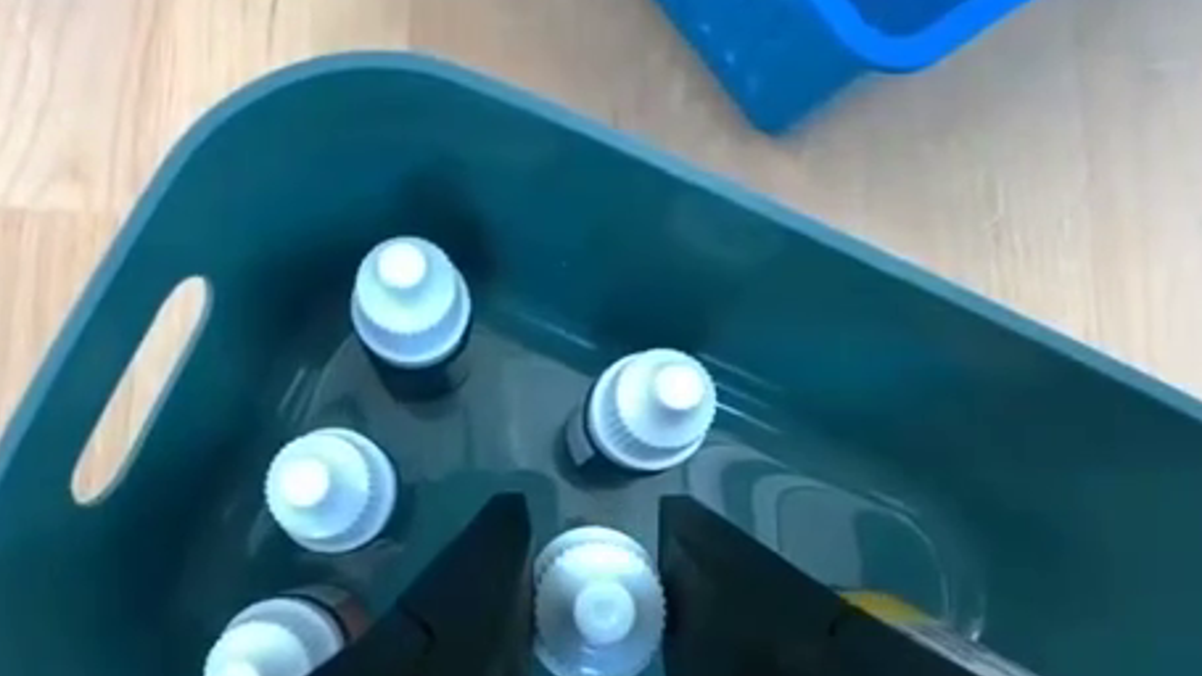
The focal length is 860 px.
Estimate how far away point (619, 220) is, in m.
0.120
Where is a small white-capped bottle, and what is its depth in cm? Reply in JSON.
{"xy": [331, 484], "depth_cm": 11.4}
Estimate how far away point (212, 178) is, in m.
0.108
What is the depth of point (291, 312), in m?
0.146
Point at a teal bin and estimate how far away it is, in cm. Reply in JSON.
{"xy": [973, 471], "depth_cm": 13.9}
